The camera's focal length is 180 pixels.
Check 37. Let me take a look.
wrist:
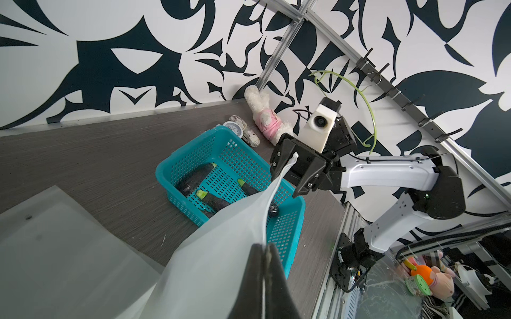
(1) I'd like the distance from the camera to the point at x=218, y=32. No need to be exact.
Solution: 57 cm
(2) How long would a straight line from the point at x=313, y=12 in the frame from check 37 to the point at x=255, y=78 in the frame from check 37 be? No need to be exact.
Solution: 35 cm
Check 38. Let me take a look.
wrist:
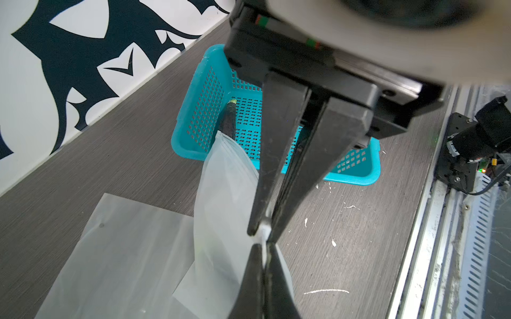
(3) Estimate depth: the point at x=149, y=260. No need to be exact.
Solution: 31 cm
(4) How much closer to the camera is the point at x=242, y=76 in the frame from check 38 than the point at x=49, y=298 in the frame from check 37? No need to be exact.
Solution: 16 cm
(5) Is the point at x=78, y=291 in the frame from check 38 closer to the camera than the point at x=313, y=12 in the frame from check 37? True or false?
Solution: true
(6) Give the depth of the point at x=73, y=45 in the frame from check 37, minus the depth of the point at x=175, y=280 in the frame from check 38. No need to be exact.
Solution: 5 cm
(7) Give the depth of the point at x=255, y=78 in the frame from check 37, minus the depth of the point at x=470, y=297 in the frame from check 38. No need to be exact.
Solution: 61 cm
